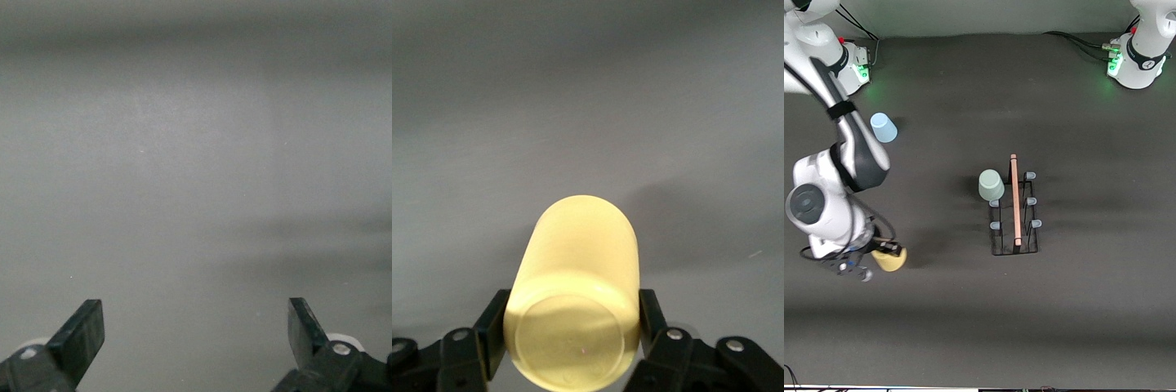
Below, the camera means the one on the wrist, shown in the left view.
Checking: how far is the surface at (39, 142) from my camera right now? 54.1 cm.
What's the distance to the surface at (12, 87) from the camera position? 53.5 cm.
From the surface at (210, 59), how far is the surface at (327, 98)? 19.4 cm.
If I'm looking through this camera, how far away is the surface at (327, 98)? 48.9 cm.
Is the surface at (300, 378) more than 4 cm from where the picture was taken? Yes.
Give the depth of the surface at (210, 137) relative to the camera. 51.3 cm.
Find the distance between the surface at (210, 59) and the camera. 50.0 cm.
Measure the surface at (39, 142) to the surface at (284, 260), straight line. 45.4 cm.
